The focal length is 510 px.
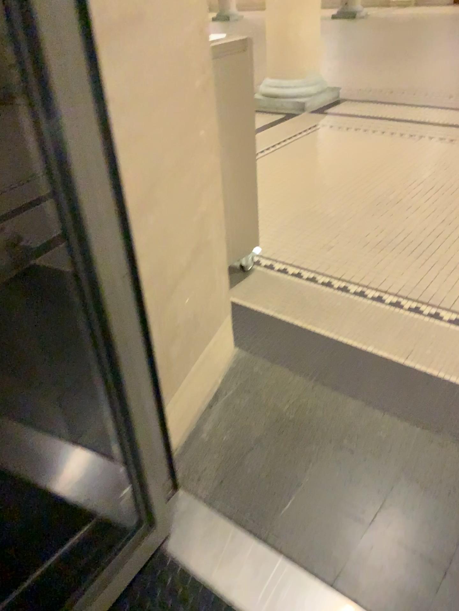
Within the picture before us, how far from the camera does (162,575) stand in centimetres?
125

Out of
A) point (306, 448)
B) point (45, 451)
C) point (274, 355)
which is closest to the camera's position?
point (45, 451)

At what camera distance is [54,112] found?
0.75m

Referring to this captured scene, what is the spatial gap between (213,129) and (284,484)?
104 centimetres

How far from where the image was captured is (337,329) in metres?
2.04

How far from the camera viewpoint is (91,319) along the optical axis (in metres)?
0.90

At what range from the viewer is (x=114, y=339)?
100 cm

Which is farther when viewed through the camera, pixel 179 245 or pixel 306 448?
pixel 306 448

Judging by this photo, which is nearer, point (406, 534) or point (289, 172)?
point (406, 534)

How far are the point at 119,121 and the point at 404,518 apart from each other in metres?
1.18

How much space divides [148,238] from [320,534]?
867 millimetres

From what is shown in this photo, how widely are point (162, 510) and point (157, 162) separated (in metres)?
0.87

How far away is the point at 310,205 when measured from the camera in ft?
10.2

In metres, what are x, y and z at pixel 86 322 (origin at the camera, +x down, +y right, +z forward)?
(0.04, -0.25, 0.89)

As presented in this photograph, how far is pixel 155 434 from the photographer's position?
123 centimetres

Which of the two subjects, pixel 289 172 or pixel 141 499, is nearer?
pixel 141 499

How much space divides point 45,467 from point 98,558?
1.35ft

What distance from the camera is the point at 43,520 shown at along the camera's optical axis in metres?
1.16

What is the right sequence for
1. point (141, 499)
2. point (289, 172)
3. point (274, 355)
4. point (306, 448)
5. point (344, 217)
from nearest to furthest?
point (141, 499) < point (306, 448) < point (274, 355) < point (344, 217) < point (289, 172)

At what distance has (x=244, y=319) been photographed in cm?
210

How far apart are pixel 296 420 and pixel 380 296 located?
846mm

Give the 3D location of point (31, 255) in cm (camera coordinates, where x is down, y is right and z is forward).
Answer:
(-8, -34, 88)

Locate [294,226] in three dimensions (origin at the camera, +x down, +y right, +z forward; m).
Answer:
(-0.41, 0.37, 2.87)
